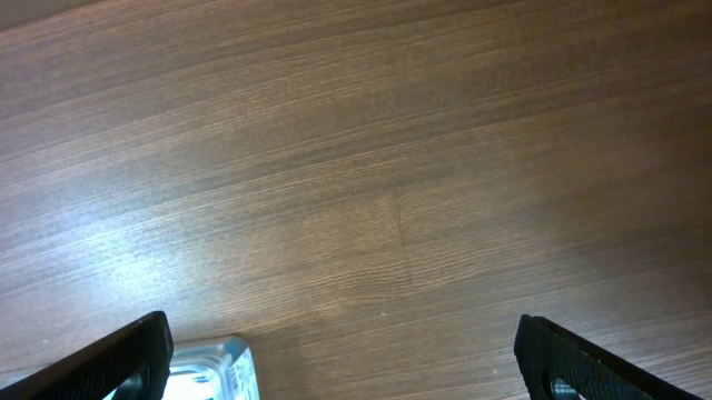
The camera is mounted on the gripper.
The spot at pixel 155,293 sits 35.9 cm from the camera.
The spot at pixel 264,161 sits 36.6 cm from the camera.
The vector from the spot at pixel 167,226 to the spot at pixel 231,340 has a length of 13.2 cm.
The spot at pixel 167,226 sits 36.4 cm from the camera.
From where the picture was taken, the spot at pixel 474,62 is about 36.7 cm away.
